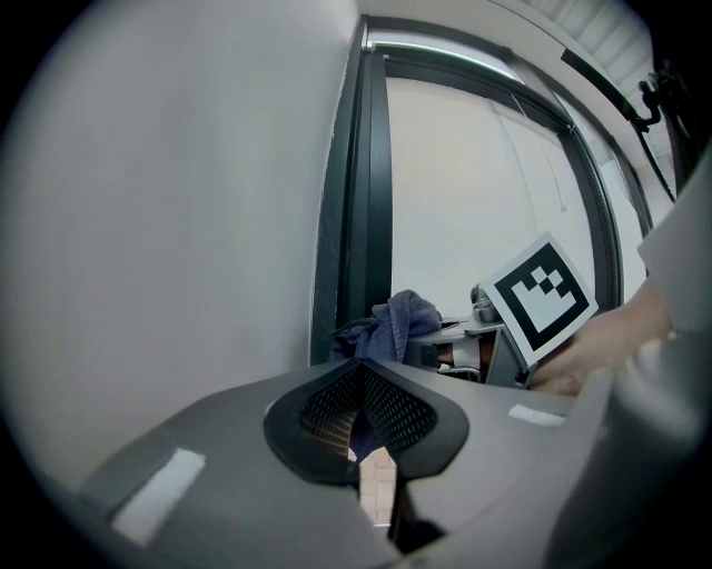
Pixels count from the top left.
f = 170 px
the point at 492,225 depth:
295 millimeters
farther from lens, the point at 357,391 or the point at 414,206:
the point at 414,206
distance the point at 357,391 to the point at 492,225:
400 millimeters
the point at 403,139 camera distance:
310 millimeters
